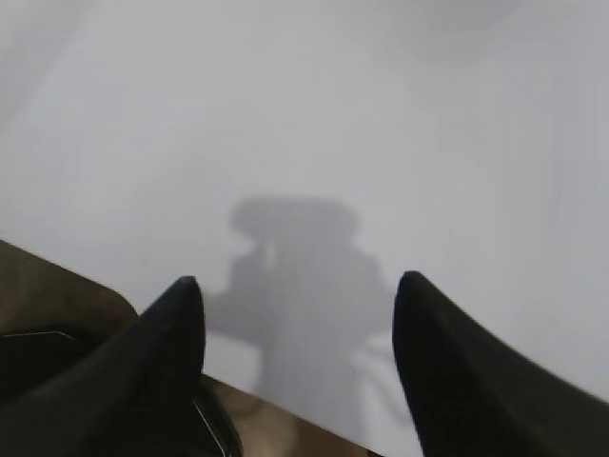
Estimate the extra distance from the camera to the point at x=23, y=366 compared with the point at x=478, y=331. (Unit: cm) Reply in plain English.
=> 60.6 centimeters farther.
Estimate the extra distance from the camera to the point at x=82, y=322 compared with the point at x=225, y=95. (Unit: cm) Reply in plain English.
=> 58.1 centimeters farther.
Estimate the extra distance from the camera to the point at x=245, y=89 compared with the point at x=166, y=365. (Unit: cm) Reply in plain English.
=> 27.4 centimeters farther.
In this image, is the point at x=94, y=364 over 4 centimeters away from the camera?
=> Yes
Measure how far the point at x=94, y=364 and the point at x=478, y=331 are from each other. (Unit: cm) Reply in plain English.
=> ~7.0 centimeters
